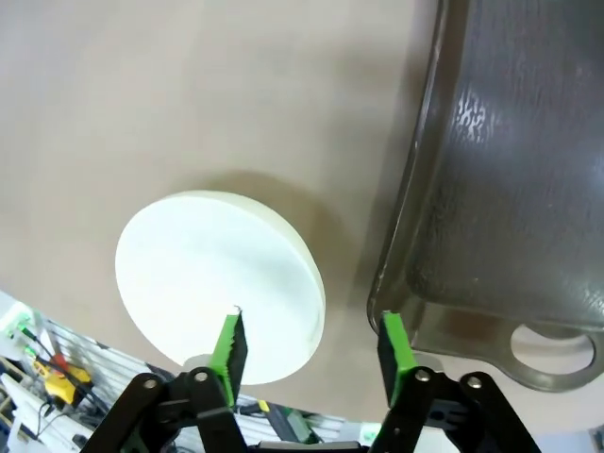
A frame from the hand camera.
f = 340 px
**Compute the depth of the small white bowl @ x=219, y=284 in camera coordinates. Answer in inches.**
Approximately 6.4 in.

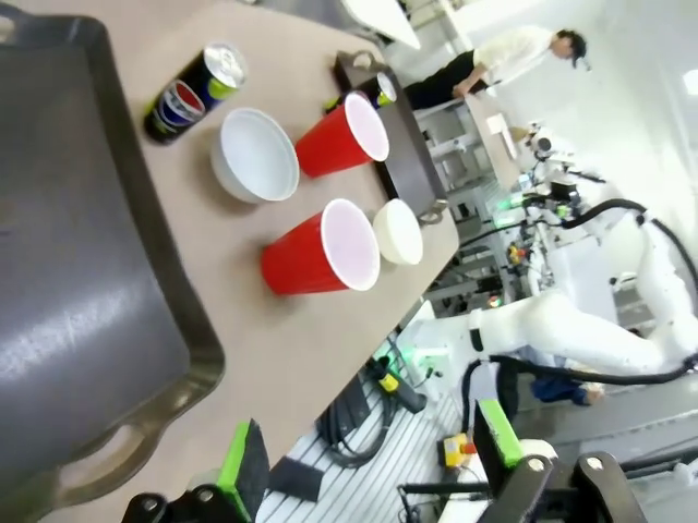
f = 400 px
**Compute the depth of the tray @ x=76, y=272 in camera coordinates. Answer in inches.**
Approximately 11.0 in.

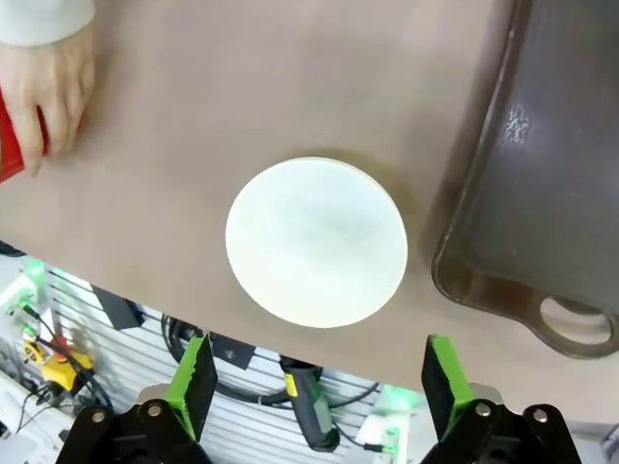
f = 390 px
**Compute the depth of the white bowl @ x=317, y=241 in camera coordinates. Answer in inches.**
Approximately 9.4 in.

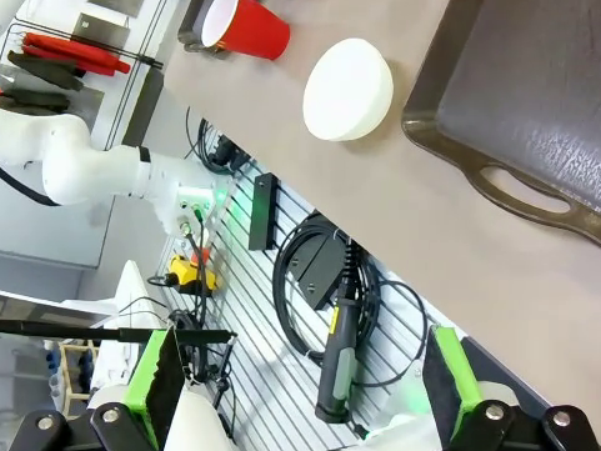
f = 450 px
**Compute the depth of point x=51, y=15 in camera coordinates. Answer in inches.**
Approximately 127.6 in.

